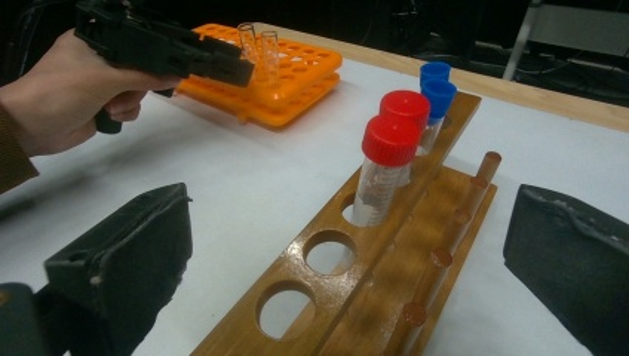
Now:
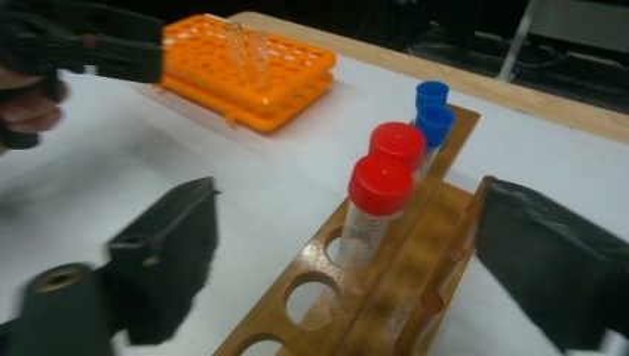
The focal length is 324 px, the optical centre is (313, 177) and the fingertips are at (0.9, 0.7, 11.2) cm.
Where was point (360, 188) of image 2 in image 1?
[373, 141]
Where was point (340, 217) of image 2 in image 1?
[352, 185]
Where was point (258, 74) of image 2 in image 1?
[269, 74]
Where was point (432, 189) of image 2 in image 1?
[437, 160]
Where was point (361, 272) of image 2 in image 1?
[373, 230]
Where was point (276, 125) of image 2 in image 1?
[286, 121]
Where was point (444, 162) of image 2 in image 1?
[448, 138]
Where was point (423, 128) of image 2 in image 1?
[428, 96]
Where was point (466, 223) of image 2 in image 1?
[471, 193]
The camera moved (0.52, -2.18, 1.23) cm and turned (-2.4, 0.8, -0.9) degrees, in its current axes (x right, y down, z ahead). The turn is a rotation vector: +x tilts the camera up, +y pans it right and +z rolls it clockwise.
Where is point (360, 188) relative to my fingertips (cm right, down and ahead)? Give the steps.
Match in image 1: (373, 141)
Lens distortion: small
With the camera's turn undone = (373, 141) rotated by (2.4, -0.8, 0.9) degrees = (369, 128)
Disparity in y = 128 - 188 = -60 px
Pixels from centre = 128 - 177 = -49 px
Depth = (focal length * move down - pixels from centre * move ahead) / disparity = (324 * (-2.18) - (-49) * 1.23) / (-60) = (-706.32 - (-60.27)) / (-60) = -646.05 / (-60) = 10.8 cm
Right of the camera = (x - centre x) * depth / focal length = (360 - 313) * 10.8 / 324 = 1.6 cm
Down from the camera = (y - centre y) * depth / focal length = (188 - 177) * 10.8 / 324 = 0.4 cm
Offset = (right, down, depth) - fingertips = (1.6, 0.4, 10.8) - (0.9, 0.7, 11.2) = (0.7, -0.3, -0.4) cm
Between the fingers? yes
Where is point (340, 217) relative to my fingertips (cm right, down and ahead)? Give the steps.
Match in image 1: (352, 185)
Lens distortion: small
With the camera's turn undone = (352, 185) rotated by (2.4, -0.8, 0.9) degrees = (347, 172)
Disparity in y = 172 - 217 = -45 px
Pixels from centre = 172 - 177 = -5 px
Depth = (focal length * move down - pixels from centre * move ahead) / disparity = (324 * (-2.18) - (-5) * 1.23) / (-45) = (-706.32 - (-6.15)) / (-45) = -700.17 / (-45) = 15.6 cm
Right of the camera = (x - centre x) * depth / focal length = (340 - 313) * 15.6 / 324 = 1.3 cm
Down from the camera = (y - centre y) * depth / focal length = (217 - 177) * 15.6 / 324 = 1.9 cm
Offset = (right, down, depth) - fingertips = (1.3, 1.9, 15.6) - (0.9, 0.7, 11.2) = (0.4, 1.2, 4.4) cm
Between the fingers? no
